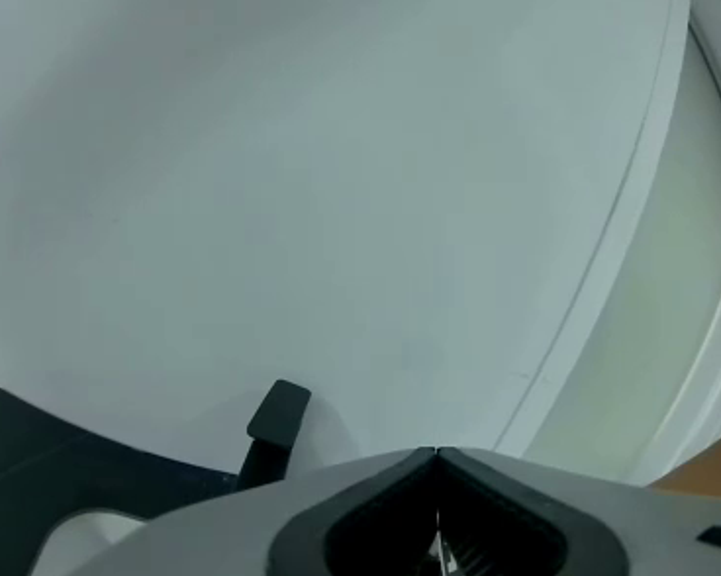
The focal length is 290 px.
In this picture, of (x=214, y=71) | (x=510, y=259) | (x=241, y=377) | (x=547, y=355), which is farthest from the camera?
(x=547, y=355)

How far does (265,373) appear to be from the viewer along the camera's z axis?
0.343 meters

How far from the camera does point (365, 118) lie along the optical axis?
0.994ft

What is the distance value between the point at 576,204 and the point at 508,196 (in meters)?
0.148

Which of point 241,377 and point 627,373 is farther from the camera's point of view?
point 627,373

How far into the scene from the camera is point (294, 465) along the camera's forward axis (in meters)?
0.376

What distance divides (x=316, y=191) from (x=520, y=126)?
0.930ft

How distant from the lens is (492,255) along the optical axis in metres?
0.373

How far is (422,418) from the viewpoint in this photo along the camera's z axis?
40.7 centimetres

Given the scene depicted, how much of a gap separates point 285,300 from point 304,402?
0.111 metres

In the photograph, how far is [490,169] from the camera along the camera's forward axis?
1.128ft

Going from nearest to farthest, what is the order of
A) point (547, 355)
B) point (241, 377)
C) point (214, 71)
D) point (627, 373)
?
point (214, 71) → point (241, 377) → point (547, 355) → point (627, 373)

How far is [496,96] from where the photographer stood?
0.321 m

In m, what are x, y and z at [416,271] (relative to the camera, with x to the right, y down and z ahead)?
(0.067, -0.021, 0.355)

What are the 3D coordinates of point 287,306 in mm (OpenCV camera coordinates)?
(-81, 20, 332)

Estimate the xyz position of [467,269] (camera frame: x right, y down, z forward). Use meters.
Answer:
(0.139, -0.026, 0.370)

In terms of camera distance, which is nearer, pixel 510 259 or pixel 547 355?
pixel 510 259

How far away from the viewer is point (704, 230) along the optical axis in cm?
73.2

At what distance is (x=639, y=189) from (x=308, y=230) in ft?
2.031

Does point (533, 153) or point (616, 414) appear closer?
point (533, 153)

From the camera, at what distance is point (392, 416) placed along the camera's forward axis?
1.294 ft

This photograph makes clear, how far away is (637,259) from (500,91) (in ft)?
2.407

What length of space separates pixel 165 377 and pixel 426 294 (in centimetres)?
32.6
